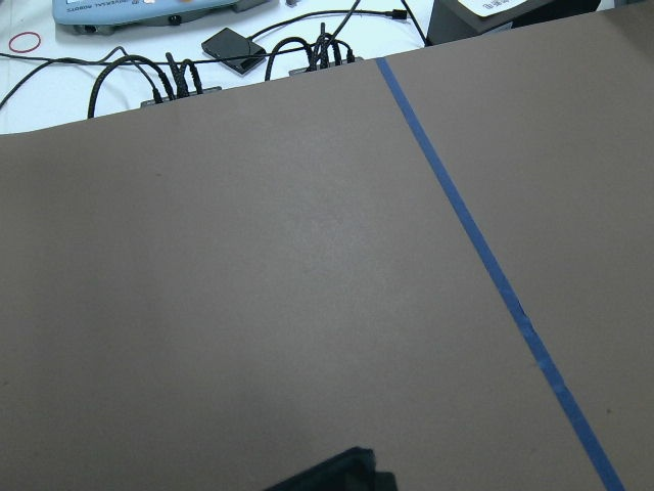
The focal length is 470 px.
Q: Please estimate how far the spot at x=497, y=71 lies from the spot at x=240, y=425. I need it in m.
A: 0.381
Q: Please estimate how far the spot at x=352, y=257 lies from the spot at x=589, y=345. I need it in m.
A: 0.166
Q: Please estimate how far the spot at x=582, y=73 lies from the spot at x=495, y=115. I need it in m.
A: 0.110
Q: Order the spot at x=582, y=73 and the spot at x=606, y=403 by distance to the camera: which is closest?
A: spot at x=606, y=403
Q: What's the distance from my viewpoint to the spot at x=495, y=115 (m)?
A: 0.416
Q: From the camera, how far is the spot at x=497, y=71 (m)?
A: 0.446
Q: From this vantage point, how far off is the spot at x=240, y=425 (m)?
A: 0.280
Q: Please report the distance between the lens and the spot at x=352, y=257. I need it in m.
A: 0.340
